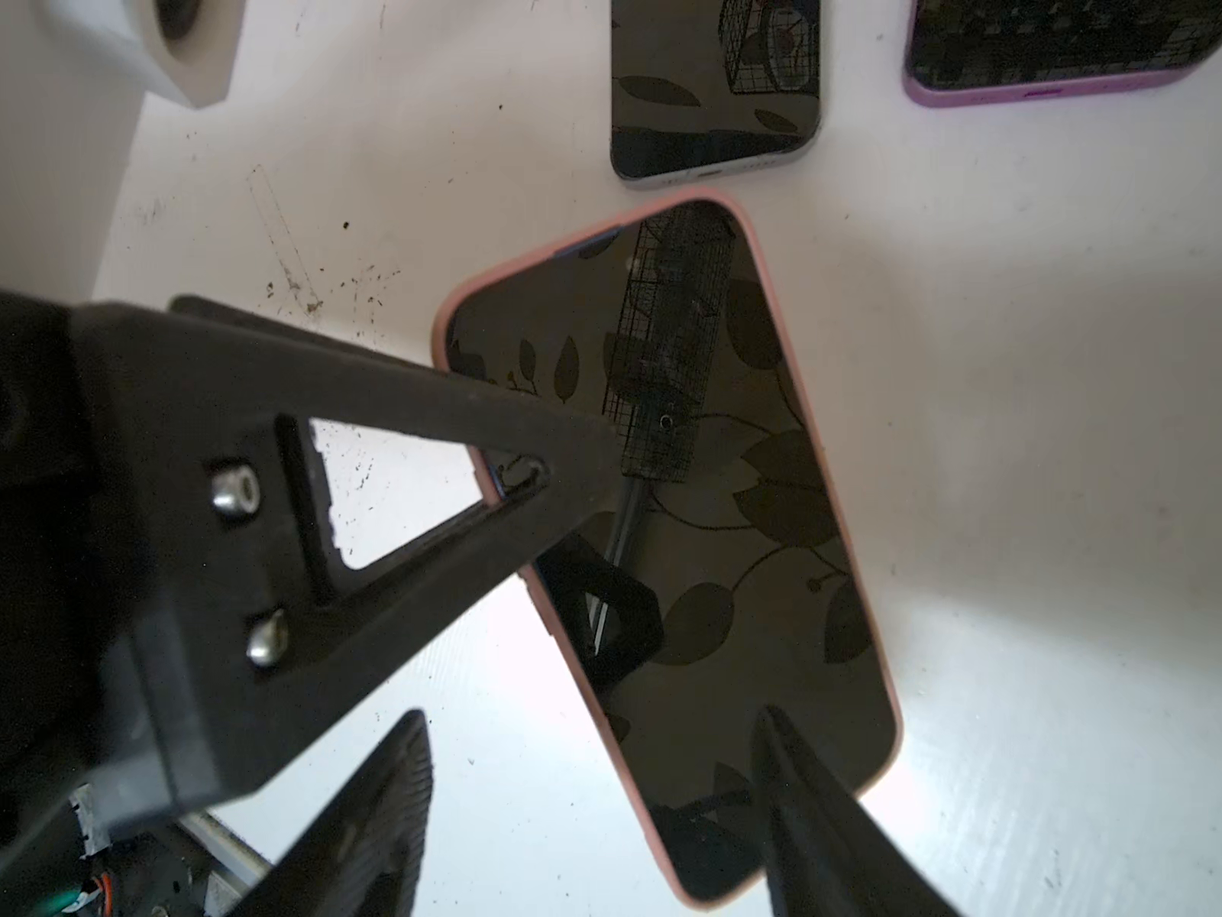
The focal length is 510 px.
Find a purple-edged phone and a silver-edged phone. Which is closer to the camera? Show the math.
Purple-edged phone: at (1070, 48), depth ~ 13.8 cm
Silver-edged phone: at (712, 79), depth ~ 17.4 cm
Compare the depths: 13.8 < 17.4
Closer to the camera: purple-edged phone
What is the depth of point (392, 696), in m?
0.23
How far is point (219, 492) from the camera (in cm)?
7.1
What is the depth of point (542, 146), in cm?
20.4
